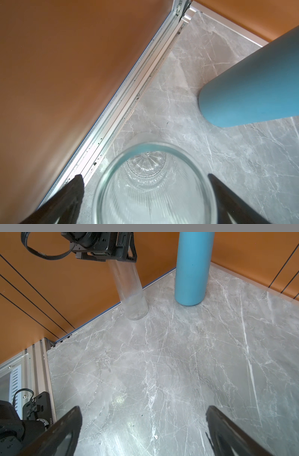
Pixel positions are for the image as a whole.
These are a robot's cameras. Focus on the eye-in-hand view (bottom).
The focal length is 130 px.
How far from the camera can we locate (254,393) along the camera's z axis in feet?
0.93

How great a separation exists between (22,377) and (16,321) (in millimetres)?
171

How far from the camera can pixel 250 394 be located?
285mm

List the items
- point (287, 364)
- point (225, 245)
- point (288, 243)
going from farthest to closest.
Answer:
point (225, 245)
point (288, 243)
point (287, 364)

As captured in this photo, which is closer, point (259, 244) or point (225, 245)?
point (259, 244)

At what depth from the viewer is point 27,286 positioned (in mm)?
347

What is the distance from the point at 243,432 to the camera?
7.0cm

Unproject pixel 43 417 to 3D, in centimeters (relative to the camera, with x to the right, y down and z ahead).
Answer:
(-27.1, 17.7, 31.6)

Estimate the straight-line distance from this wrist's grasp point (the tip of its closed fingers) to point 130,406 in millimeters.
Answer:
235

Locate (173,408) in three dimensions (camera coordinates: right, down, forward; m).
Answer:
(0.053, 0.138, 0.292)

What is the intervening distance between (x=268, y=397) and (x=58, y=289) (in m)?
0.62

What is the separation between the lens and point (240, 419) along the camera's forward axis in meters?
0.27

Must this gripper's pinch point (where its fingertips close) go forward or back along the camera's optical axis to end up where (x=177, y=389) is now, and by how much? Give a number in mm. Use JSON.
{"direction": "forward", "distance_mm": 214}

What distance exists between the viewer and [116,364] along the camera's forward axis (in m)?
0.37

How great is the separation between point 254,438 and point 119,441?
0.27m

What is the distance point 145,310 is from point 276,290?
429 millimetres

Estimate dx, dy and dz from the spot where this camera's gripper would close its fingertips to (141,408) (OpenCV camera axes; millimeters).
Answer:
(-14, 96, 206)

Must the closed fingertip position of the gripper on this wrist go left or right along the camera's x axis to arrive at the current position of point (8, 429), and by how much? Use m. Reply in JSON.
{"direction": "left", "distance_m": 0.235}

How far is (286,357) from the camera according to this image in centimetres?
30.9

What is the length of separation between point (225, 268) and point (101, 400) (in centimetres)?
63.2

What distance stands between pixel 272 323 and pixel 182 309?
0.786 ft

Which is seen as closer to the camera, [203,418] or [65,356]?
[203,418]

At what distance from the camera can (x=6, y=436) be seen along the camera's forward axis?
0.20 m

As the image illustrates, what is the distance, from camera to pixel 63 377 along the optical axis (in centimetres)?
37.4

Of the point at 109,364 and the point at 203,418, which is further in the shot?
the point at 109,364

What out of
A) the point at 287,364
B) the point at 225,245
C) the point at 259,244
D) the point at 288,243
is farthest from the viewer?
the point at 225,245

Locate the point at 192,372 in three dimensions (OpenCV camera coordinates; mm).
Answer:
(107, 67, 324)
